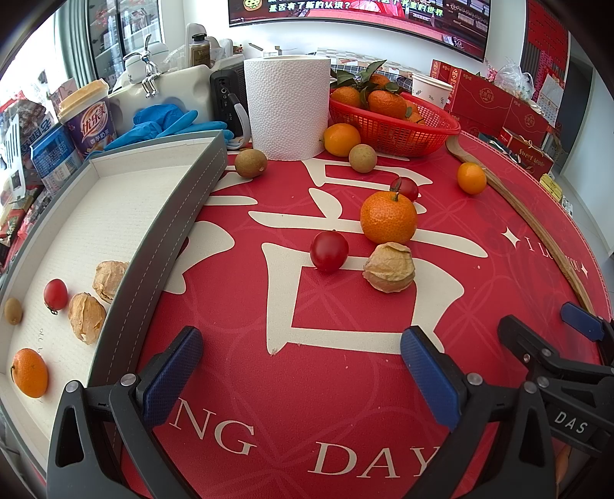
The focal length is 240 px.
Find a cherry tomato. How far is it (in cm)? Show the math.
Pixel: (329, 250)
Edges: (319, 269), (338, 232)
Span in pixels = sqrt((338 - 319)^2 + (269 - 232)^2) = 42 px
True span: about 2.3 cm
Depth = focal length * true span / span in pixels = 240 * 2.3 / 42 = 13.1 cm
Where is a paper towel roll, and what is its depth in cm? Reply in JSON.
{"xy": [286, 87], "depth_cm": 15.0}
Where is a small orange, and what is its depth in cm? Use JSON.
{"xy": [388, 217], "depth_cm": 12.7}
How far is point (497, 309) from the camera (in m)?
0.118
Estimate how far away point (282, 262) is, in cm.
14.0
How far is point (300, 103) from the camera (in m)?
0.164
